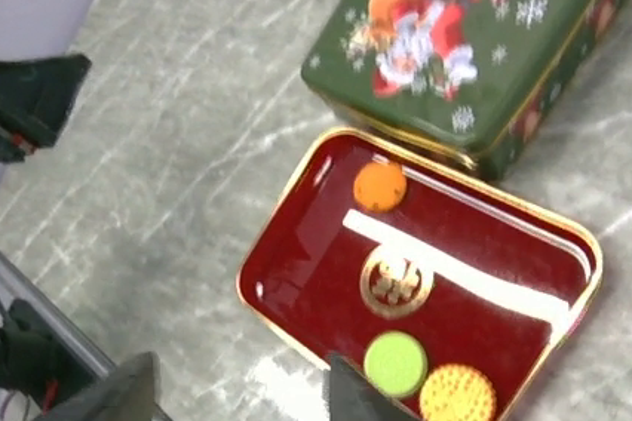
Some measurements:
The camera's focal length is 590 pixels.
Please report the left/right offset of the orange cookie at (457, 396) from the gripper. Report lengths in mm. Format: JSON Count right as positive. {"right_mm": 133}
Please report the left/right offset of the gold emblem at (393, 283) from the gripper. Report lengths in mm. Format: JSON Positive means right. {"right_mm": 104}
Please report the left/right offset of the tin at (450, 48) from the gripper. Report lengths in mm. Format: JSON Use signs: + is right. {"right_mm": 129}
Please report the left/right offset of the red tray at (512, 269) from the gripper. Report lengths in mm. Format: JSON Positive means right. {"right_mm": 173}
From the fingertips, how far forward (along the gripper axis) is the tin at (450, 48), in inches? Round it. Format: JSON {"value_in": 11}
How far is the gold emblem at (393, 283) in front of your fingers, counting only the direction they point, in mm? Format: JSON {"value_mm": 204}
